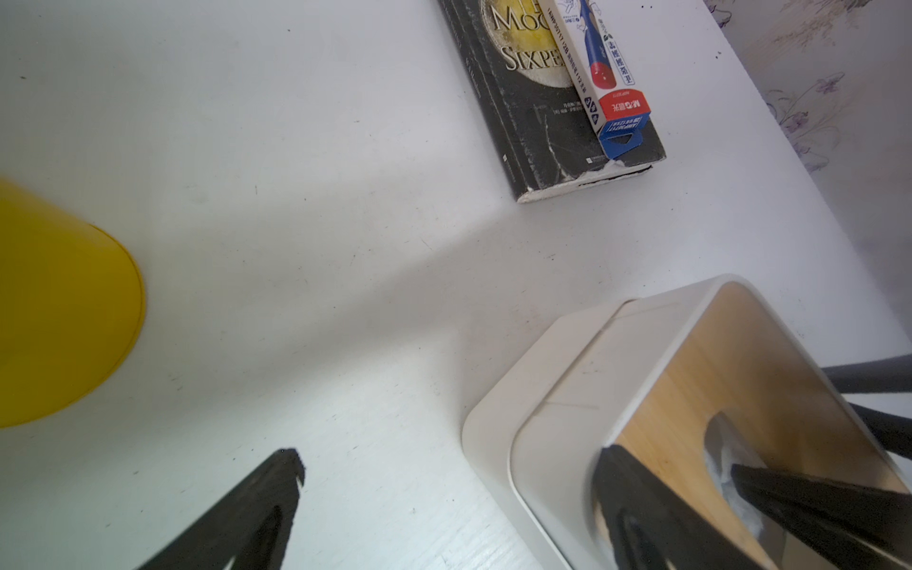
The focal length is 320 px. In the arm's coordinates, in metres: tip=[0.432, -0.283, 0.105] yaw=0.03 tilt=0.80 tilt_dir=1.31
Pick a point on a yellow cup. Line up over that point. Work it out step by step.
Yellow cup: pixel (71, 280)
Where the gripper would land: (402, 424)
Error right in the picture: about -0.131 m
Error up in the picture: about 0.055 m
Picture right, in the arm's axes = (cos(yaw), sin(yaw)) = (cos(0.03), sin(0.03)) = (1.000, 0.030)
Picture up, in the arm's axes = (-sin(yaw), cos(yaw)) = (-0.030, 1.000)
Move = error right * picture right + error up * picture up = -0.131 * (1.000, 0.030) + 0.055 * (-0.030, 1.000) = (-0.133, 0.051) m
Goal = tip + move = (0.432, -0.283) + (-0.133, 0.051) = (0.299, -0.232) m
Distance to move = sqrt((-0.133)^2 + 0.051^2) = 0.142 m
Already lined up (within 0.02 m)? 0.142 >= 0.02, so no
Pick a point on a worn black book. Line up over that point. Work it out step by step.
Worn black book: pixel (555, 161)
Where the gripper would land: (402, 424)
Error right in the picture: about 0.105 m
Error up in the picture: about 0.171 m
Picture right, in the arm's axes = (cos(yaw), sin(yaw)) = (cos(0.03), sin(0.03)) = (1.000, 0.030)
Picture up, in the arm's axes = (-sin(yaw), cos(yaw)) = (-0.030, 1.000)
Move = error right * picture right + error up * picture up = 0.105 * (1.000, 0.030) + 0.171 * (-0.030, 1.000) = (0.100, 0.174) m
Goal = tip + move = (0.432, -0.283) + (0.100, 0.174) = (0.532, -0.109) m
Distance to move = sqrt(0.100^2 + 0.174^2) = 0.201 m
Already lined up (within 0.02 m)? 0.201 >= 0.02, so no
